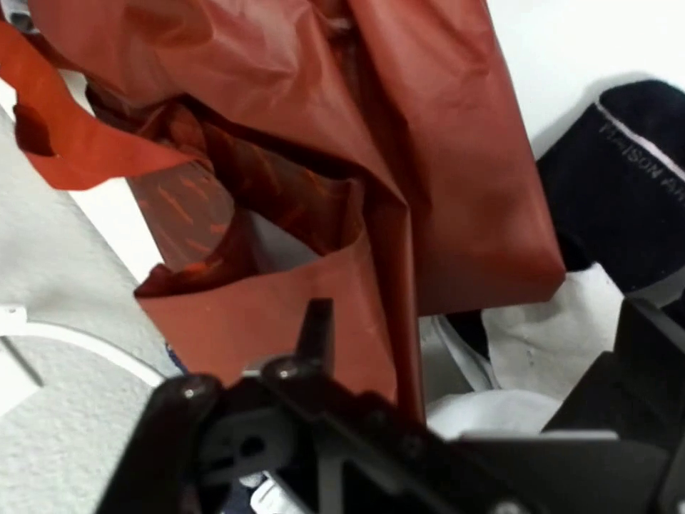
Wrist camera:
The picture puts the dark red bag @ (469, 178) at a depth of 213mm.
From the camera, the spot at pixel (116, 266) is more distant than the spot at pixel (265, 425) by 319mm.
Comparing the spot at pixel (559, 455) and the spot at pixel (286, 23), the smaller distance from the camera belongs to the spot at pixel (559, 455).
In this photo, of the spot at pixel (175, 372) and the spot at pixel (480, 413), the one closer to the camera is the spot at pixel (480, 413).
